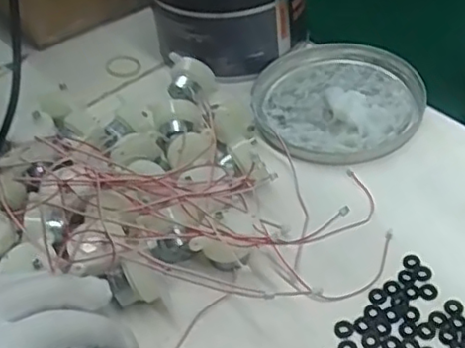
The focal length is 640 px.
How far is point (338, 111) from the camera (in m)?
0.487
